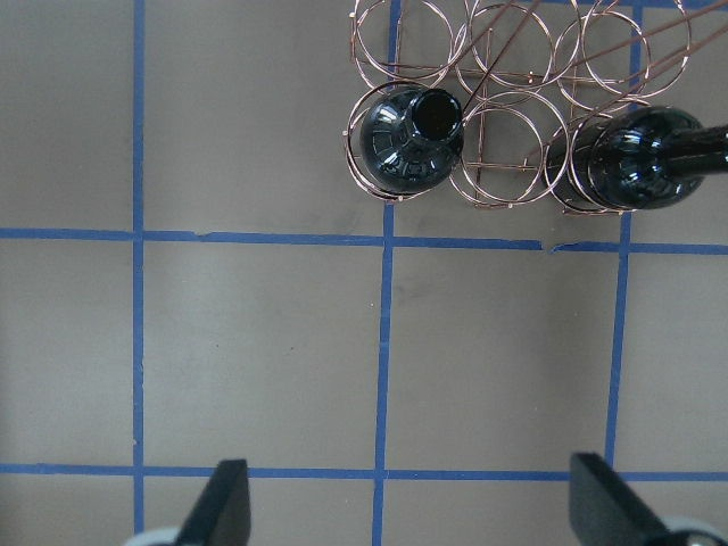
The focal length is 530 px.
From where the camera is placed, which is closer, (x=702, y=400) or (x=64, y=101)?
(x=64, y=101)

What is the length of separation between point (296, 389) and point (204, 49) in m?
0.342

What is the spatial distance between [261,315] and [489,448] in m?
0.270

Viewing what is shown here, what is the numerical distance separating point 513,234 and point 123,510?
485 millimetres

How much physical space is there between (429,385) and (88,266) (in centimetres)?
35.7

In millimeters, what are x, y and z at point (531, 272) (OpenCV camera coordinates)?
(161, 3, 526)

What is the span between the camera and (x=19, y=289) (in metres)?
0.513

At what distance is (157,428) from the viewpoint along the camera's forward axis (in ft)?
1.736

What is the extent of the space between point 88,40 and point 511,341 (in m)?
0.503

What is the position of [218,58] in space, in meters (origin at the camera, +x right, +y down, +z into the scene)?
(-0.144, -0.201, 0.500)

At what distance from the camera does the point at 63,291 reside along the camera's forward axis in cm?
51.4

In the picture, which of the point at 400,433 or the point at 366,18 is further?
the point at 400,433

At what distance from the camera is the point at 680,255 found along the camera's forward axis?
529mm

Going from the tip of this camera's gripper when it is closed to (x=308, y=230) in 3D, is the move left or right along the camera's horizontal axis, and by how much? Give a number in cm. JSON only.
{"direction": "left", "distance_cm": 7.2}

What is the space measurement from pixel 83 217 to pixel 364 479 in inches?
15.03

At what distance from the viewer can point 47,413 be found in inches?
20.65

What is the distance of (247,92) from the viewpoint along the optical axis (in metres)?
0.503

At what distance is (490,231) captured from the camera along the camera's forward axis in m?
0.522

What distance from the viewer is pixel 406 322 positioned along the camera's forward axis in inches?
20.75

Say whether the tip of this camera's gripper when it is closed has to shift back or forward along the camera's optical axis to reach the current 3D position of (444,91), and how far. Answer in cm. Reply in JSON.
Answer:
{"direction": "forward", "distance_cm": 10.3}

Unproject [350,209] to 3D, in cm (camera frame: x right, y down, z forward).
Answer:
(-2.0, -5.9, 51.6)

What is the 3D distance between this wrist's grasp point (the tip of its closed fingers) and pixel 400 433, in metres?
0.393

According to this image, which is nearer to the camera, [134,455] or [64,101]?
[64,101]

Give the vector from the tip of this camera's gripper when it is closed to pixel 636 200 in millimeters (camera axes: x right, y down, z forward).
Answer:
(177, -109, 212)

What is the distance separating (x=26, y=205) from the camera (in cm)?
50.6
